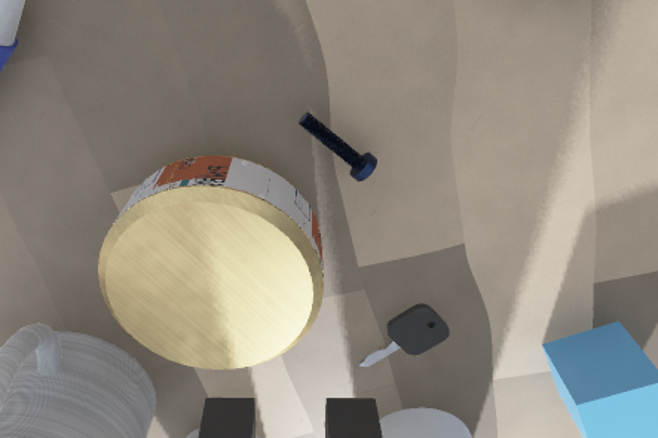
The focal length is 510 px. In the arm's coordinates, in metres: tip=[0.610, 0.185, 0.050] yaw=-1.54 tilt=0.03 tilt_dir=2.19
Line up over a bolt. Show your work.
Bolt: at (340, 147)
Spot straight below the gripper: (294, 286)
Offset right in the picture ≈ 0.016 m
Offset up in the picture ≈ 0.044 m
Picture right, in the arm's axes = (cos(yaw), sin(yaw)) = (cos(-1.54), sin(-1.54)) = (0.031, -1.000)
Picture up, in the arm's axes = (-sin(yaw), cos(yaw)) = (1.000, 0.031)
Move = offset right × picture right + offset up × picture up = 0.016 × (0.031, -1.000) + 0.044 × (1.000, 0.031) = (0.044, -0.015) m
New position = tip + move = (0.610, 0.185) + (0.044, -0.015) = (0.654, 0.170) m
Length of the move = √(0.044² + (-0.015)²) = 0.046 m
Lined up to begin with (within 0.02 m)? 0.046 ≥ 0.02, so no
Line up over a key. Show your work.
Key: at (410, 333)
Spot straight below the gripper: (294, 286)
Offset right in the picture ≈ 0.053 m
Offset up in the picture ≈ -0.051 m
Picture right, in the arm's axes = (cos(yaw), sin(yaw)) = (cos(-1.54), sin(-1.54)) = (0.031, -1.000)
Picture up, in the arm's axes = (-sin(yaw), cos(yaw)) = (1.000, 0.031)
Move = offset right × picture right + offset up × picture up = 0.053 × (0.031, -1.000) + (-0.051) × (1.000, 0.031) = (-0.049, -0.055) m
New position = tip + move = (0.610, 0.185) + (-0.049, -0.055) = (0.561, 0.130) m
Length of the move = √((-0.049)² + (-0.055)²) = 0.074 m
Lined up to begin with (within 0.02 m)? 0.074 ≥ 0.02, so no
